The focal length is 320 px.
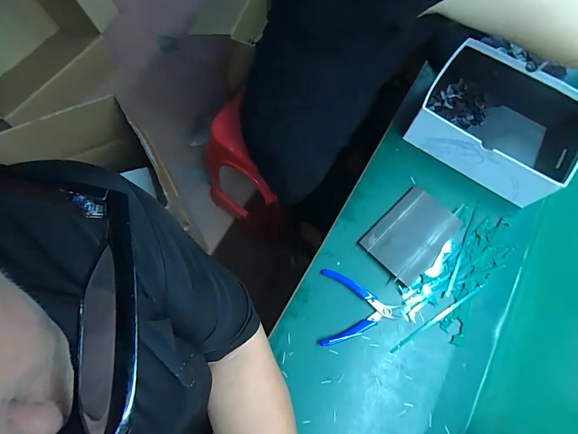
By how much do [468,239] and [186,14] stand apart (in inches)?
53.34

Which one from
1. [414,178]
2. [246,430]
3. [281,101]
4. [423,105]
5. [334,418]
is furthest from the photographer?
[281,101]

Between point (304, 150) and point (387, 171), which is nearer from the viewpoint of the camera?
point (387, 171)

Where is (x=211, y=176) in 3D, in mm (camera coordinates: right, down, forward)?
(-315, -165, 1317)

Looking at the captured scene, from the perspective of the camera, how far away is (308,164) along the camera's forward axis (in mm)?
752

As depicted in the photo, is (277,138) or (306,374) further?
(277,138)

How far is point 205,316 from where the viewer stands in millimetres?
303

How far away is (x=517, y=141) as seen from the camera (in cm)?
63.9

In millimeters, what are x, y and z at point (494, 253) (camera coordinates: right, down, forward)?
(333, 58, 525)

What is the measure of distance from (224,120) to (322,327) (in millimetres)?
592

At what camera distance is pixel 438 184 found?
561mm

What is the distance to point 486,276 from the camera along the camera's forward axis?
0.511 meters

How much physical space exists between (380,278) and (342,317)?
86 millimetres

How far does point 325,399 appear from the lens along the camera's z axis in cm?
45.2

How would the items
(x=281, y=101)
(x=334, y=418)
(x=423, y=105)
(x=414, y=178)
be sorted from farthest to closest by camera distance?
1. (x=281, y=101)
2. (x=414, y=178)
3. (x=423, y=105)
4. (x=334, y=418)

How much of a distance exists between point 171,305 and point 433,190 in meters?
0.464

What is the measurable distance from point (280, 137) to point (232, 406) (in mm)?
525

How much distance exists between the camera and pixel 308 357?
0.469m

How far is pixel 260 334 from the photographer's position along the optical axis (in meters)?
0.407

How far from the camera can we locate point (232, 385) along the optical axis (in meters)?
0.390

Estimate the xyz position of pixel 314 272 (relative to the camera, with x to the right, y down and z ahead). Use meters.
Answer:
(0.039, 0.086, 0.503)

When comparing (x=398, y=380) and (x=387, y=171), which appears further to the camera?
(x=387, y=171)

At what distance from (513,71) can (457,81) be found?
8.8cm
